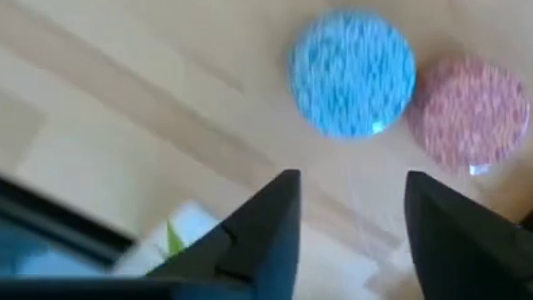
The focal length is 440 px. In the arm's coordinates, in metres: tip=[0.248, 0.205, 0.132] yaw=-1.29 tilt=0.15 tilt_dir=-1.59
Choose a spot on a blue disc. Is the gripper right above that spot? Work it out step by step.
Blue disc: at (354, 73)
Going straight down, the gripper lands at: (308, 68)
Offset right in the picture ≈ 0.022 m
Offset up in the picture ≈ -0.003 m
Picture right, in the arm's axes = (cos(yaw), sin(yaw)) = (cos(-1.29), sin(-1.29)) = (0.277, -0.961)
Picture up, in the arm's axes = (-sin(yaw), cos(yaw)) = (0.961, 0.277)
Move = offset right × picture right + offset up × picture up = 0.022 × (0.277, -0.961) + (-0.003) × (0.961, 0.277) = (0.003, -0.022) m
Goal = tip + move = (0.248, 0.205) + (0.003, -0.022) = (0.251, 0.183) m
Distance to move = √(0.003² + (-0.022)²) = 0.022 m
Lined up (within 0.02 m)? 0.022 ≥ 0.02, so no
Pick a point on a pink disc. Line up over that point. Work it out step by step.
Pink disc: at (471, 111)
Going straight down, the gripper lands at: (308, 68)
Offset right in the picture ≈ 0.085 m
Offset up in the picture ≈ -0.027 m
Picture right, in the arm's axes = (cos(yaw), sin(yaw)) = (cos(-1.29), sin(-1.29)) = (0.277, -0.961)
Picture up, in the arm's axes = (-sin(yaw), cos(yaw)) = (0.961, 0.277)
Move = offset right × picture right + offset up × picture up = 0.085 × (0.277, -0.961) + (-0.027) × (0.961, 0.277) = (-0.002, -0.089) m
Goal = tip + move = (0.248, 0.205) + (-0.002, -0.089) = (0.246, 0.116) m
Distance to move = √((-0.002)² + (-0.089)²) = 0.089 m
Lined up before moving (within 0.02 m)? 0.089 ≥ 0.02, so no
